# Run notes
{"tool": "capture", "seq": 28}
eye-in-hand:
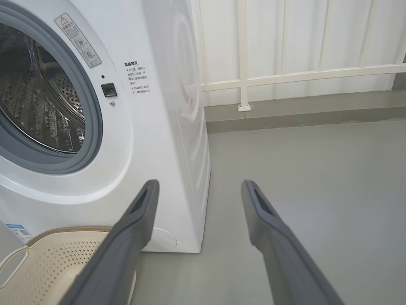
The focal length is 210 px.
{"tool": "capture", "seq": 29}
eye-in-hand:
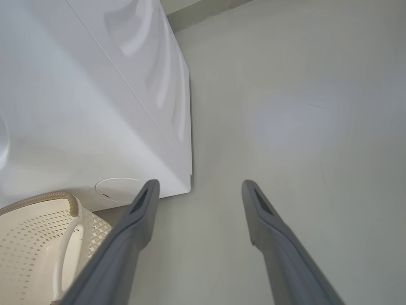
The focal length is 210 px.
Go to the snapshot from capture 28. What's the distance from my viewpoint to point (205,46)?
~0.997 m.
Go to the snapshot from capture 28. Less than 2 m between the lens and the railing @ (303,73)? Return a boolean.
True
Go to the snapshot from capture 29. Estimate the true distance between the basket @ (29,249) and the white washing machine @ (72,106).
~0.430 m.
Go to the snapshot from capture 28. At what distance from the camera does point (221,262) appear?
~0.530 m.
